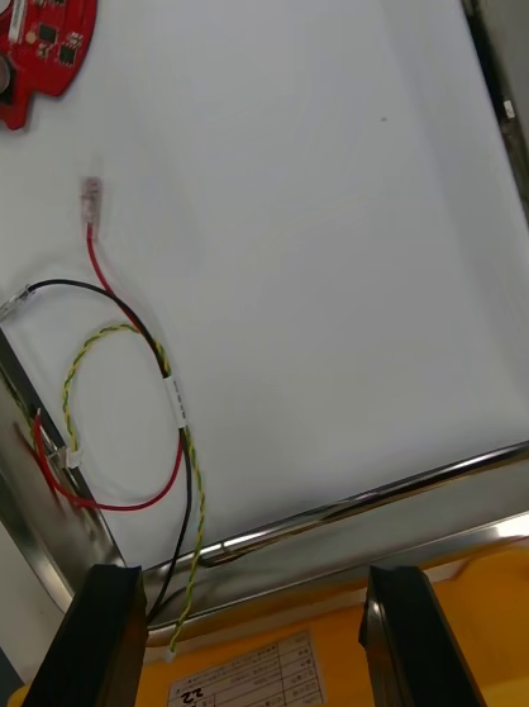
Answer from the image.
**Question:** Which is the closer of the two, the spot at [370, 100] or the spot at [511, 599]?
**Answer:** The nearer one is the spot at [370, 100].

**Question:** Depth estimate for the spot at [174, 421], please.
**Answer:** About 21.6cm from the camera.

**Question:** Checking: how far is the spot at [441, 0] from my camera right now?
**Answer:** Roughly 16.5cm.

**Question:** Estimate the true distance between the spot at [511, 599] and the spot at [370, 100].
**Answer:** Roughly 20.9cm in a straight line.

**Question:** Find the distance between the spot at [34, 546] and the camera.
**Answer:** Roughly 20.4cm.

**Question:** How much larger is the depth of the spot at [339, 508] than that of the spot at [461, 257]?
**Answer:** The gap is 3.1cm.

**Question:** Let me check the distance from the spot at [34, 546] to the spot at [339, 508].
**Answer:** approx 12.9cm

